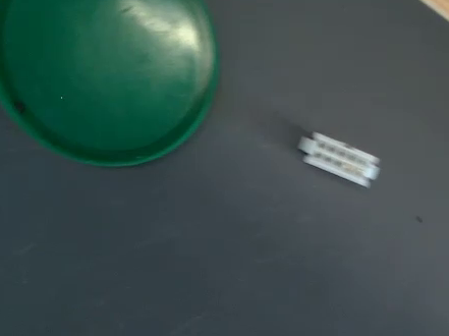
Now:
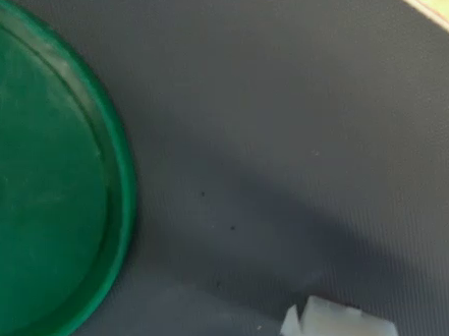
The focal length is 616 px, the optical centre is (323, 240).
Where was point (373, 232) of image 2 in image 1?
[353, 96]
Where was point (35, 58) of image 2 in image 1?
out of view
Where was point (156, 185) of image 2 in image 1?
[230, 61]
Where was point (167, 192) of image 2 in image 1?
[236, 66]
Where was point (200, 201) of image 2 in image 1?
[254, 72]
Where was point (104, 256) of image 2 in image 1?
[199, 100]
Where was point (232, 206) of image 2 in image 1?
[273, 76]
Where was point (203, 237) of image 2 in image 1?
[255, 94]
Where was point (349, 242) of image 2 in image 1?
[339, 102]
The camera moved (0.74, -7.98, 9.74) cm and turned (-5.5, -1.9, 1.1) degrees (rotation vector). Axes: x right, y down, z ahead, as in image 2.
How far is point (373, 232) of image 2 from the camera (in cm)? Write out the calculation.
In image 1: (353, 96)
Lens distortion: small
Corrected for the turn = (353, 96) rotated by (5.5, 1.9, -1.1) degrees = (371, 31)
Disparity in y = 31 − 232 = -201 px
Pixels from centre = 31 − 240 = -209 px
Depth = (focal length × move down − pixels from centre × move ahead) ÷ disparity = (616 × (-7.98) − (-209) × 9.74) ÷ (-201) = (-4915.68 − (-2035.66)) ÷ (-201) = -2880.02 ÷ (-201) = 14.3 cm
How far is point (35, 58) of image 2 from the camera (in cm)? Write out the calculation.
In image 1: out of view, so can't triangulate
Depth by eye ≈ 12.7 cm
